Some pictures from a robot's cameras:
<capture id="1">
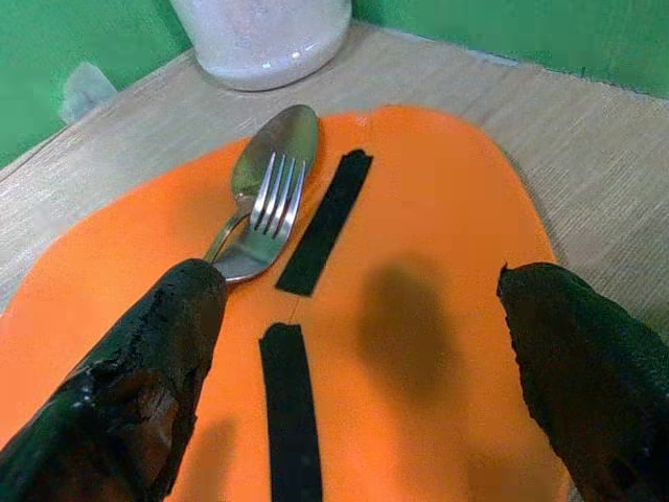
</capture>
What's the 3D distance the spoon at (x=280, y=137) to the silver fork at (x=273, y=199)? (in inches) My estimate is 1.5 inches.
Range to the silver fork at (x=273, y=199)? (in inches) The camera is 7.3 inches from the silver fork at (x=273, y=199).
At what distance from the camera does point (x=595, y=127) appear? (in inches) Looks like 7.5 inches.
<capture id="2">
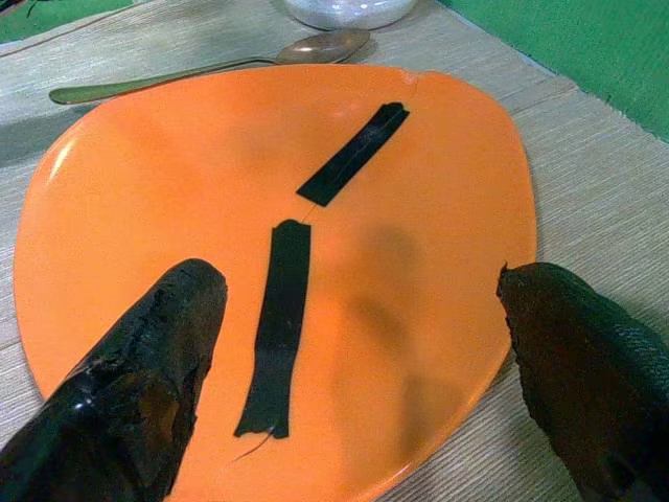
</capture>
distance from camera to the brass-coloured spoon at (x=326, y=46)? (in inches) Estimated at 10.8 inches.
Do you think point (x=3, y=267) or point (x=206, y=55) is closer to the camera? Looks like point (x=3, y=267).
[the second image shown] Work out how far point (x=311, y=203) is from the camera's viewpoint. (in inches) Maybe 7.9 inches.
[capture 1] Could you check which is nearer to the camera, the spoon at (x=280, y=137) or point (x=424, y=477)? Pretty sure it's point (x=424, y=477).
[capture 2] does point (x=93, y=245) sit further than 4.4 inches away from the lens yes
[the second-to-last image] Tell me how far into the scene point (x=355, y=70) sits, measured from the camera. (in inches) Point (x=355, y=70) sits about 10.4 inches away.
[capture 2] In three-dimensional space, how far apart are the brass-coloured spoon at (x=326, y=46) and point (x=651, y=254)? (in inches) Roughly 8.5 inches in a straight line.
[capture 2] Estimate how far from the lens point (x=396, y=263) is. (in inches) The camera is 7.0 inches from point (x=396, y=263).
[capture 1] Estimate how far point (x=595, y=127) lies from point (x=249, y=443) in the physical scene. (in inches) 7.7 inches or so.
